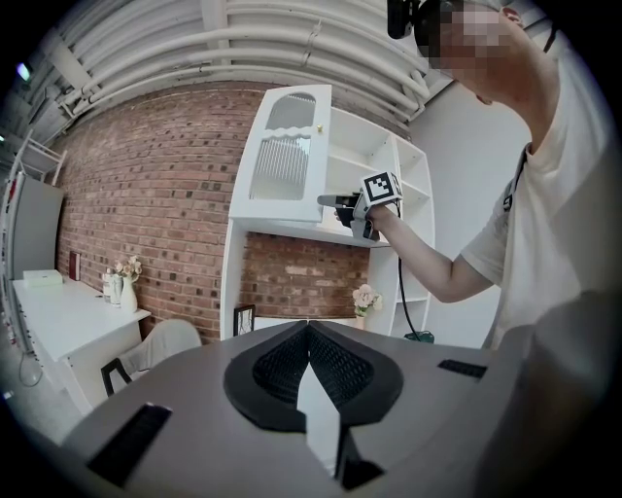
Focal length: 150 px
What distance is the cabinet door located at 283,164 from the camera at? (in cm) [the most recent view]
46.0 centimeters

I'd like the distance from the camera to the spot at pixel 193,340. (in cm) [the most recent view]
52.1 centimeters

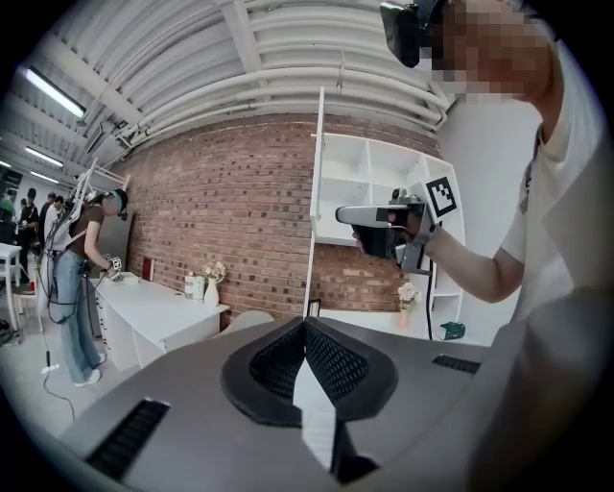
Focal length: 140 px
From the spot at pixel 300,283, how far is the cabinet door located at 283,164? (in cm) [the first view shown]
58.9 centimeters

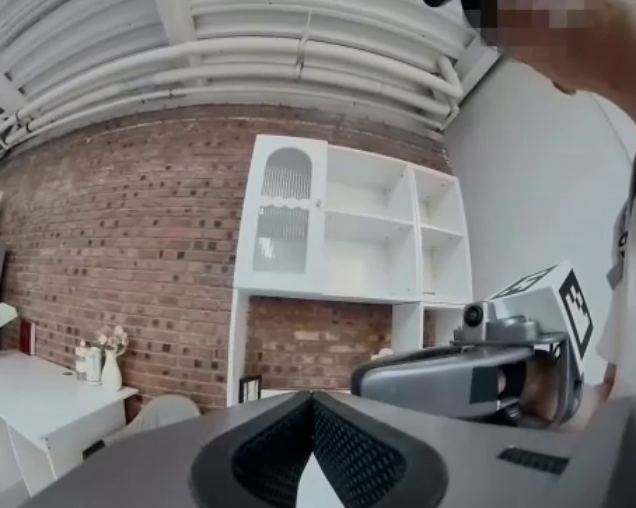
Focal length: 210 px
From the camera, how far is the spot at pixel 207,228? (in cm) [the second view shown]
103.8 centimeters

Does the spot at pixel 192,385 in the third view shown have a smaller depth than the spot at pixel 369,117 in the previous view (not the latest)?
yes

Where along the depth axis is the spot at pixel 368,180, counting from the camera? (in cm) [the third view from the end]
28.0 centimeters

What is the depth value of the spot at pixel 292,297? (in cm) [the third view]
89.4 centimeters

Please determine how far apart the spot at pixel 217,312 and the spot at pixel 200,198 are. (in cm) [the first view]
62.8 centimeters

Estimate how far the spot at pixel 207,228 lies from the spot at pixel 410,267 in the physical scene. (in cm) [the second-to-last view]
128.6 centimeters

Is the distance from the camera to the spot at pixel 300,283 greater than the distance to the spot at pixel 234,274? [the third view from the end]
yes

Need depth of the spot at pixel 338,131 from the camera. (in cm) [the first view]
68.7 centimeters

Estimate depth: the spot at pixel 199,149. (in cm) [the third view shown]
113.7 centimeters

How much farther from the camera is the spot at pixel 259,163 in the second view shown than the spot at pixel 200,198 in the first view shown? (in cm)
39.8 centimeters

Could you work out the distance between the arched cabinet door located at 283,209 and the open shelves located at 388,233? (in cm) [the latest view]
48.1 centimeters

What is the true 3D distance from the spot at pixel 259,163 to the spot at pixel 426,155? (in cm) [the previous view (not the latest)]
124.4 centimeters

